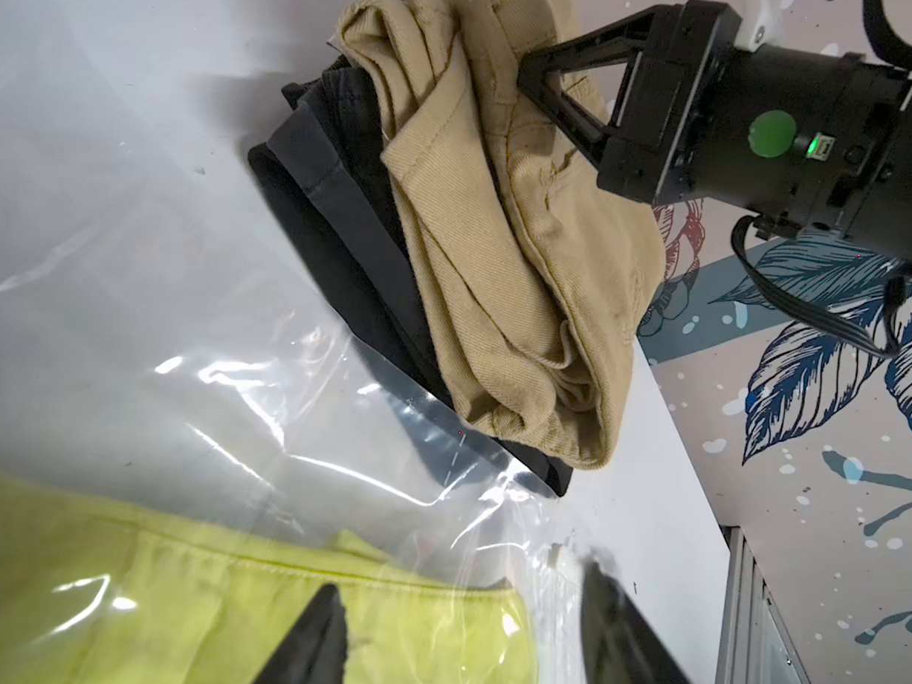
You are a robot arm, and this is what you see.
fingertips to the tan cloth trousers @ (x=535, y=256), forward component along the approach axis only?
7.0 inches

Where is the tan cloth trousers @ (x=535, y=256) left-right relative to the gripper fingers, and how far?
Right 1.4 inches

